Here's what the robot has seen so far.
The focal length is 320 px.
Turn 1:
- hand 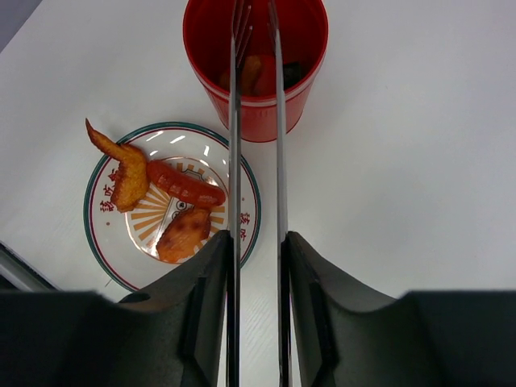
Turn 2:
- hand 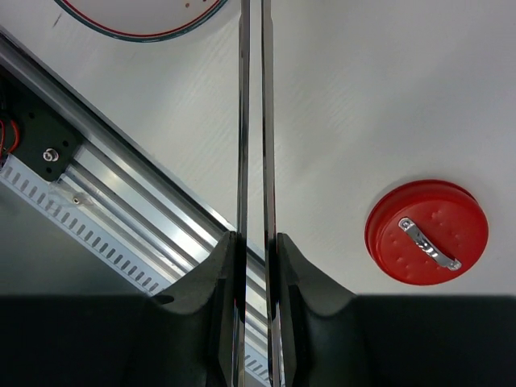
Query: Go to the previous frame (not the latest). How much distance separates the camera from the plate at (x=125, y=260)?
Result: 35.9 cm
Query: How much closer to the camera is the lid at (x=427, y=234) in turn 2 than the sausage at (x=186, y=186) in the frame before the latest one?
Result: 5.5 cm
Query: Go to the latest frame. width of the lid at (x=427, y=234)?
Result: 10.5 cm
